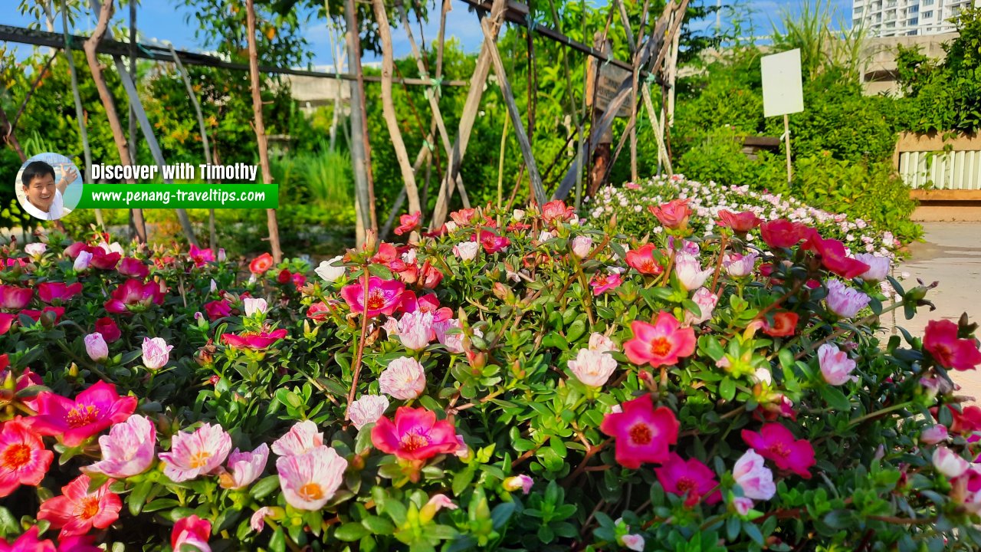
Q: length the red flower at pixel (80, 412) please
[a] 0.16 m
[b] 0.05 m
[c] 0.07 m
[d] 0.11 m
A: b
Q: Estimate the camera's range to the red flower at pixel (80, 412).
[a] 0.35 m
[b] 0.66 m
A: a
